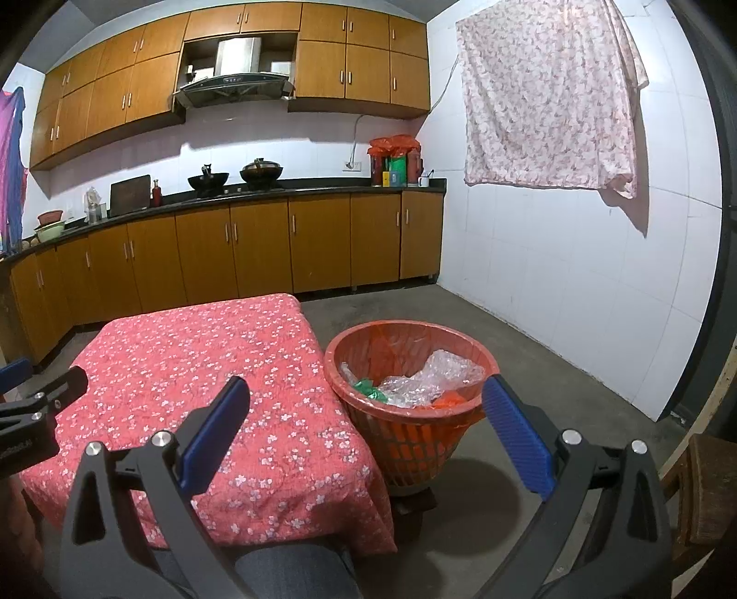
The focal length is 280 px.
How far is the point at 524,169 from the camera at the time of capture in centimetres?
122.2

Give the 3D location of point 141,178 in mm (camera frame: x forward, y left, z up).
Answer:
(1475, 1743, 931)

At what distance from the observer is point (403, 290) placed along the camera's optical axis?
2.124m

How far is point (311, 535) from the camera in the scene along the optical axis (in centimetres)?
19.7

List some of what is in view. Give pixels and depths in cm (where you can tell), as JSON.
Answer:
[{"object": "chair", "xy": [700, 484]}, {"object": "basket", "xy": [461, 429], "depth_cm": 31.5}]

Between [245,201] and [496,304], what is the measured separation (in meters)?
1.655

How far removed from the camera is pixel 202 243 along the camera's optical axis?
1.486m

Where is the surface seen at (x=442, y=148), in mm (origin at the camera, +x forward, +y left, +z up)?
(1841, -542, 1130)

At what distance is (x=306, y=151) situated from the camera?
77.58 inches

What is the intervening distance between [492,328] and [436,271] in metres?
0.769

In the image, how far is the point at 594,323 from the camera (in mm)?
990

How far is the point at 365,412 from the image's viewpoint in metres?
0.297

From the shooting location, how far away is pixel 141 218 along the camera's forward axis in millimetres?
1257

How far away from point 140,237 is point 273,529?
1830mm

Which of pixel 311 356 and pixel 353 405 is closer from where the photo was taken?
pixel 353 405

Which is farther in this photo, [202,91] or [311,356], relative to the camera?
[202,91]

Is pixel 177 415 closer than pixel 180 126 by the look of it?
Yes

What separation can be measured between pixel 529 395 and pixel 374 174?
193.0cm
